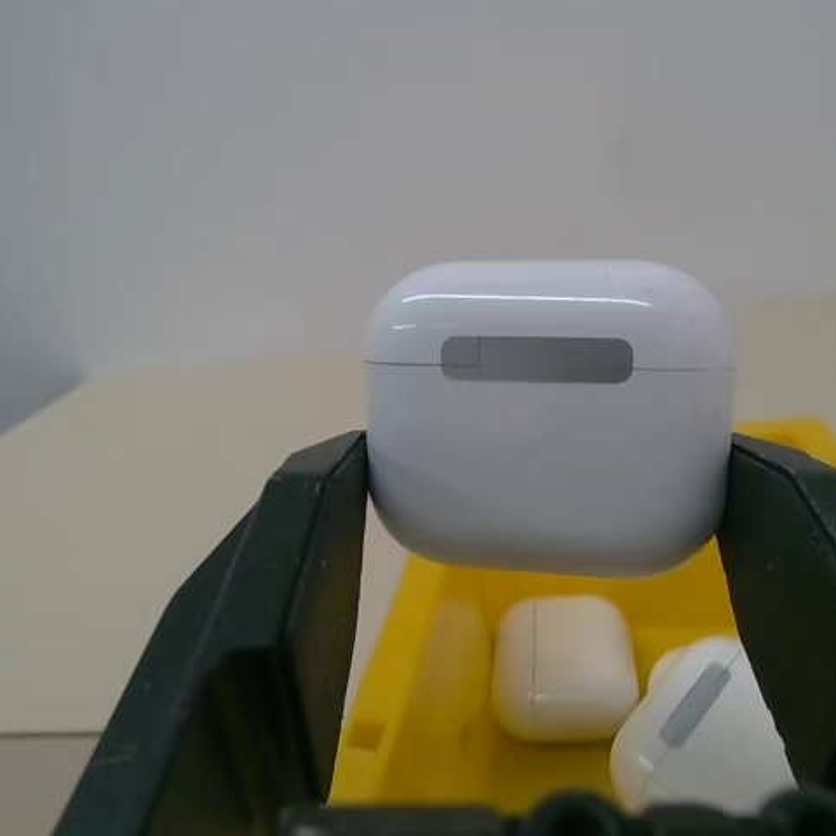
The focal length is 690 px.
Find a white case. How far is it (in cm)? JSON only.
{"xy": [549, 413], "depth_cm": 8.8}
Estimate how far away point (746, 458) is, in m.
0.085
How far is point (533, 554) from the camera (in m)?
0.092
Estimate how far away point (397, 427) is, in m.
0.091
